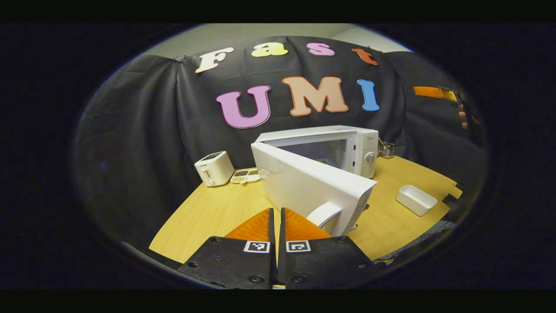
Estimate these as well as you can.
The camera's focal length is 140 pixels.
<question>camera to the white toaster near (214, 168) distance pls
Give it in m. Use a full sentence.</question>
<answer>The white toaster near (214, 168) sits 0.556 m from the camera.</answer>
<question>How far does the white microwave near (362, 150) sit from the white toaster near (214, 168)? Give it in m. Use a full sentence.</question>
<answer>A straight line from the white toaster near (214, 168) to the white microwave near (362, 150) would be 0.583 m long.</answer>
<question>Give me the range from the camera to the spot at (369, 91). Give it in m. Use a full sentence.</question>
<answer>In this image, the depth of the spot at (369, 91) is roughly 0.652 m.</answer>
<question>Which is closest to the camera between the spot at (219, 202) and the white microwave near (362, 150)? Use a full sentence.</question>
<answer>Comparing how far the spot at (219, 202) and the white microwave near (362, 150) are from the camera, the nearer is the white microwave near (362, 150).</answer>
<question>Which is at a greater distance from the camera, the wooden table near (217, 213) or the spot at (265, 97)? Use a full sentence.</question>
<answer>Between the wooden table near (217, 213) and the spot at (265, 97), the object deeper in the scene is the spot at (265, 97).</answer>
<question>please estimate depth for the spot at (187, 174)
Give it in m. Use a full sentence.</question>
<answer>As far as I can tell, the spot at (187, 174) is 0.735 m from the camera.</answer>
